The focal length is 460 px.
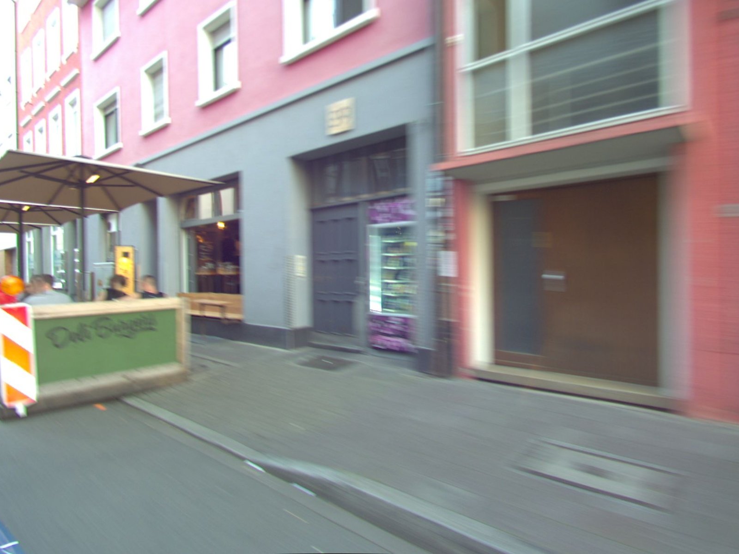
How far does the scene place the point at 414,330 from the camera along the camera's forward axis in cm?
597

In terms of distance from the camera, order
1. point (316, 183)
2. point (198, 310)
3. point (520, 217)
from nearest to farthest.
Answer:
point (520, 217)
point (316, 183)
point (198, 310)

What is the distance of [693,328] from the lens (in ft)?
13.6

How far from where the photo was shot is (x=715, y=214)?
409 cm

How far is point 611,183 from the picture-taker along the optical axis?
15.8ft

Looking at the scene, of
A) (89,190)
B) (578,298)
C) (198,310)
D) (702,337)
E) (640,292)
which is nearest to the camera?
(702,337)

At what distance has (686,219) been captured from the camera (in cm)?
409

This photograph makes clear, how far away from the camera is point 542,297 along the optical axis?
5.35 meters

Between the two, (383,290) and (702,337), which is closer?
(702,337)

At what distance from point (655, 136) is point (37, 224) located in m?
12.1

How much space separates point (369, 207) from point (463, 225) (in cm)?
207

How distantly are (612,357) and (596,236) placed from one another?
120cm

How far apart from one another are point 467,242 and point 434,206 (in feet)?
1.98

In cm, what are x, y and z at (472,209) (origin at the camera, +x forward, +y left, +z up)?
(549, -119, 77)

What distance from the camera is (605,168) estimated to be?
4.63 metres

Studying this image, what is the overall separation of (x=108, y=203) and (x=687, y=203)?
834 cm

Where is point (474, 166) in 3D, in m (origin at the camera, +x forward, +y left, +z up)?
(5.04, -1.11, 1.15)

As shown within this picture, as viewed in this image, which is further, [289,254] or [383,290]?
[289,254]

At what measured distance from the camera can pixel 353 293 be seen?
7368 mm

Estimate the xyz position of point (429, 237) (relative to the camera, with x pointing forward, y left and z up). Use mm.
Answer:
(5857, -743, 478)

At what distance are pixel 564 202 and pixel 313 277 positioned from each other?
4.20m

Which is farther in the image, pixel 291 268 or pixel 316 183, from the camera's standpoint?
pixel 316 183

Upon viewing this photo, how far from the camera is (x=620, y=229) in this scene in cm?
478
